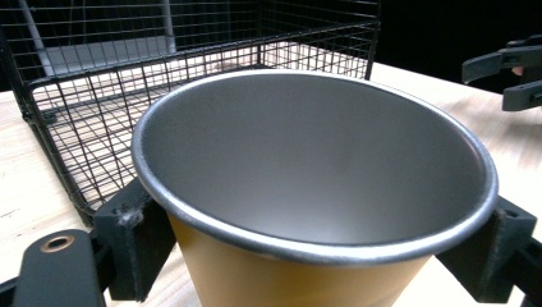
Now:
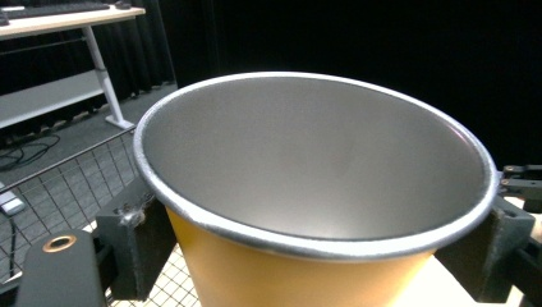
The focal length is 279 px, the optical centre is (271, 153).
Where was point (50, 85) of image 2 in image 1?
[126, 42]
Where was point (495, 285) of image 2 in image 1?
on the gripper
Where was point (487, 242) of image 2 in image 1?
on the gripper
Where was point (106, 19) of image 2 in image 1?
out of view
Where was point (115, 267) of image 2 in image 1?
on the gripper
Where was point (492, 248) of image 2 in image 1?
on the gripper
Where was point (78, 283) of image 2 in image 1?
on the gripper
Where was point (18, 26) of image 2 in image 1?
out of view
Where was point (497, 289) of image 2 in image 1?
on the gripper
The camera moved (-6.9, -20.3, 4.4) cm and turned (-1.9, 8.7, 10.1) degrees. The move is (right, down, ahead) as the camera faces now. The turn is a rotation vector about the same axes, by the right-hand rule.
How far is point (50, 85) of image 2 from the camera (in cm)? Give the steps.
Same point in image 1: (126, 42)
Lens distortion: small
With the camera's turn undone = (126, 42) rotated by (1.9, -8.7, -10.1) degrees = (44, 53)
Parallax in y = 53 − 85 = -32 px
Pixels from centre = 53 − 153 = -100 px
Depth = (focal length × move down − pixels from centre × move ahead) ÷ parallax = (279 × (-20.3) − (-100) × 4.4) ÷ (-32) = (-5663.7 − (-440)) ÷ (-32) = -5223.7 ÷ (-32) = 163.2 cm
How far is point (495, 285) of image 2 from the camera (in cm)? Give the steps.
Same point in image 1: it moves with the camera, so can't triangulate
Depth by eye ≈ 7.2 cm
